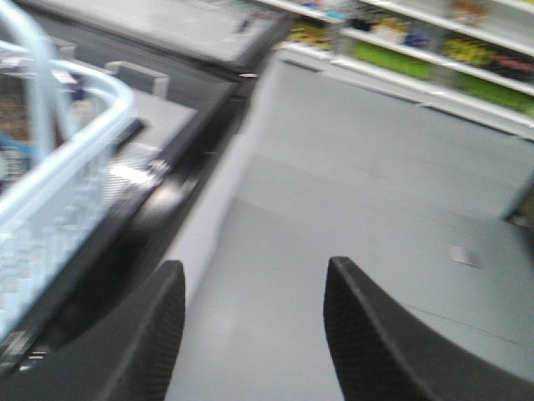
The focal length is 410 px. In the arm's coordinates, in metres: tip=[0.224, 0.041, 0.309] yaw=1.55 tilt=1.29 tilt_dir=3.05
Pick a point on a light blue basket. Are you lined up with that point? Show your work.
Light blue basket: at (57, 185)
Going straight down, the gripper lands: below the image
Offset right in the image ~ -0.118 m
Offset up in the image ~ 0.170 m
Image right, in the arm's axes = (cos(yaw), sin(yaw)) = (cos(1.55), sin(1.55)) = (0.021, 1.000)
Image up, in the arm's axes = (-sin(yaw), cos(yaw)) = (-1.000, 0.021)
Move = offset right * image right + offset up * image up = -0.118 * (0.021, 1.000) + 0.170 * (-1.000, 0.021) = (-0.172, -0.114) m
Target = tip + move = (0.224, 0.041) + (-0.172, -0.114) = (0.052, -0.073) m
Distance to move = sqrt((-0.172)**2 + (-0.114)**2) = 0.206 m
Lined up (within 0.02 m)? 0.206 >= 0.02, so no
